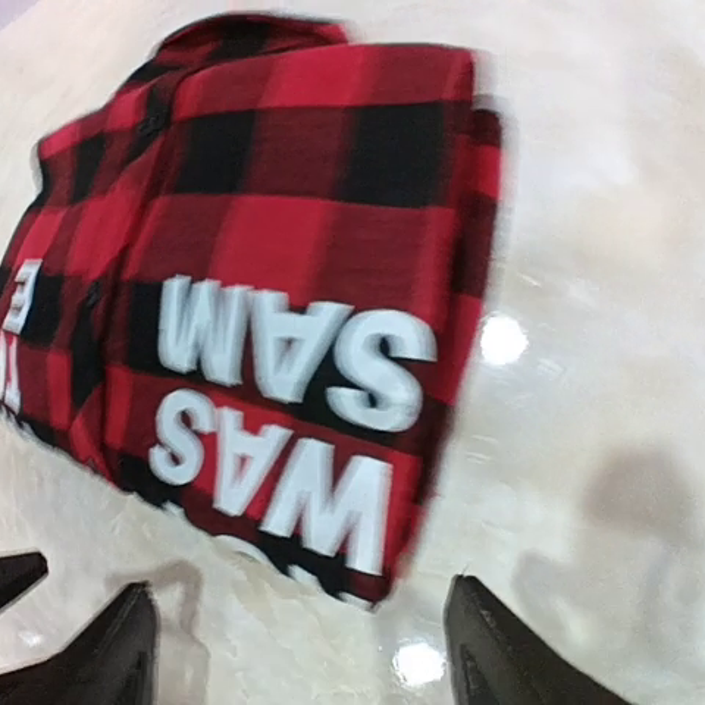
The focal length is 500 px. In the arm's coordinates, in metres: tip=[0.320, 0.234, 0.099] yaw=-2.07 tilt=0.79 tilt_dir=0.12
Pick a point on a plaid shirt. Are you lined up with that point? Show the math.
Plaid shirt: at (229, 315)
Where the gripper would land if lowered straight down: (409, 544)
Offset right in the picture ~ -0.056 m
Offset up in the picture ~ 0.080 m
Picture right, in the arm's axes = (cos(yaw), sin(yaw)) = (cos(-2.07), sin(-2.07)) = (-0.479, -0.878)
Picture up, in the arm's axes = (-sin(yaw), cos(yaw)) = (0.878, -0.479)
Move = offset right * picture right + offset up * picture up = -0.056 * (-0.479, -0.878) + 0.080 * (0.878, -0.479) = (0.097, 0.011) m
Goal = tip + move = (0.320, 0.234) + (0.097, 0.011) = (0.417, 0.245) m
Length of the move = sqrt(0.097**2 + 0.011**2) = 0.098 m
Lined up (within 0.02 m)? 0.098 >= 0.02, so no
